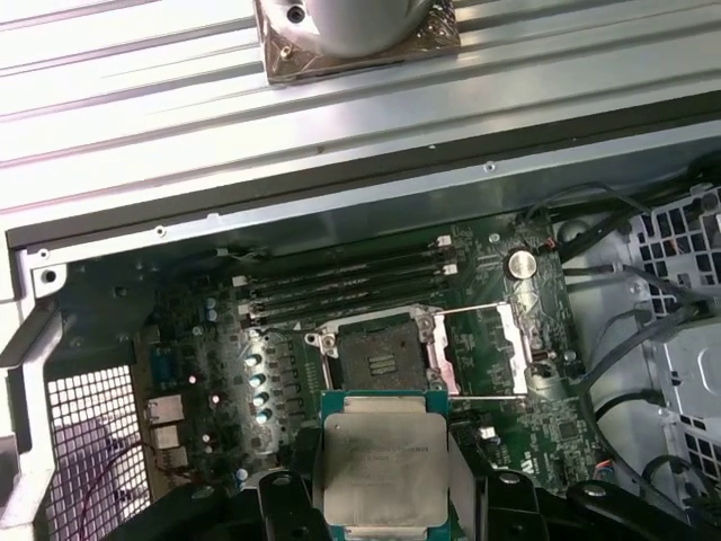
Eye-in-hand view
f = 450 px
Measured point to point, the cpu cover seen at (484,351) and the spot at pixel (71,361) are 0.260 m apart.
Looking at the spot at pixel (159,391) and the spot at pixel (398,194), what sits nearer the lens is the spot at pixel (398,194).
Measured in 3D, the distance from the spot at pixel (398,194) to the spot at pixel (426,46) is 0.229 m.
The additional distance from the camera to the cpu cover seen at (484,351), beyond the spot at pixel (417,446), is 0.171 m.
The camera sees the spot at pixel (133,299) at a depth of 0.261 m.
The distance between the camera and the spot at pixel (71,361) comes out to 0.237 m.
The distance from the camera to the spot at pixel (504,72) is 0.360 m.
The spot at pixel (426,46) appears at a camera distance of 0.353 m.
